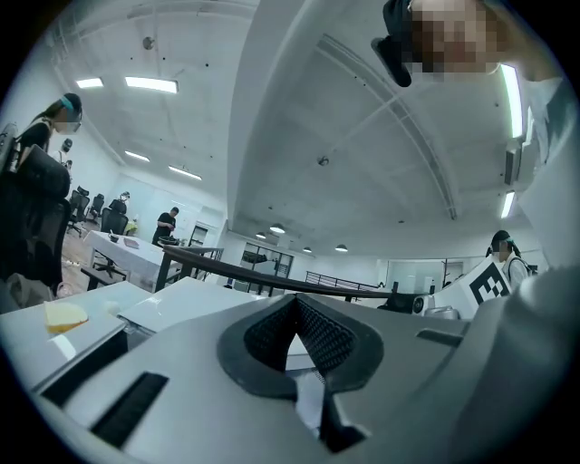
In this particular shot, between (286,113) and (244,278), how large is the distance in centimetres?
261.3

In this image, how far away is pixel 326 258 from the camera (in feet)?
21.94

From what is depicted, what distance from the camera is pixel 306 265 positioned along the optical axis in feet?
22.11

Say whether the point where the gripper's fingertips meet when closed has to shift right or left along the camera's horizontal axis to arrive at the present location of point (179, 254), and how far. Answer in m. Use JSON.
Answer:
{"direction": "left", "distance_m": 0.673}

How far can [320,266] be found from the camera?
22.015 ft

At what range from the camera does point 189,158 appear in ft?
11.88

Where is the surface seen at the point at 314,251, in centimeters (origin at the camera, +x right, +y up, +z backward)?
(123.3, -114.6, -666.0)

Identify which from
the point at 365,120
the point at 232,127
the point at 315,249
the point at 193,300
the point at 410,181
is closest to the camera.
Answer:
the point at 193,300

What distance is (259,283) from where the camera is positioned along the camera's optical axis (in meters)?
0.88

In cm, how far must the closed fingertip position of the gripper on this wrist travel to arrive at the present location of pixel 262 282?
85.2

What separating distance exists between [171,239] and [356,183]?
441.5cm

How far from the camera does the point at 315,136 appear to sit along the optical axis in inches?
90.23

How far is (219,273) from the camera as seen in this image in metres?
0.79

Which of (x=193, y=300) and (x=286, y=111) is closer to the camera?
(x=193, y=300)

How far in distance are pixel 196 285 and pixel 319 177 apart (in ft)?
11.46

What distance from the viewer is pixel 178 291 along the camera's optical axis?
0.21 metres

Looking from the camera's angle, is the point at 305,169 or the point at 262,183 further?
the point at 262,183

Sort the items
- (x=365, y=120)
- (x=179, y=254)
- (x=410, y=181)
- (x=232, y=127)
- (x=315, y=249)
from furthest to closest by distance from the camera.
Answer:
(x=315, y=249) > (x=410, y=181) > (x=365, y=120) > (x=232, y=127) > (x=179, y=254)

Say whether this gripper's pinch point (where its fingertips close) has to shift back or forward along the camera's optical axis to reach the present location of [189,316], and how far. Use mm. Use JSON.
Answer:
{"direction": "forward", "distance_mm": 44}

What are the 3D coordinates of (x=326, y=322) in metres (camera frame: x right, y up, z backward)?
(0.021, -0.055, -0.069)

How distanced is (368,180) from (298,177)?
1764 mm

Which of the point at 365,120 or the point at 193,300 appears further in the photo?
the point at 365,120

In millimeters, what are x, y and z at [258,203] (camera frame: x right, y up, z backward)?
(-1197, 959, -5090)

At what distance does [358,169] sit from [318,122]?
1.36m

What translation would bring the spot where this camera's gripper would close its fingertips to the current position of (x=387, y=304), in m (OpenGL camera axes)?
(0.839, -0.607, -0.842)

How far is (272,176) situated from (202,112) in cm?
233.2

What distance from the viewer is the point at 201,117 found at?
222.9 centimetres
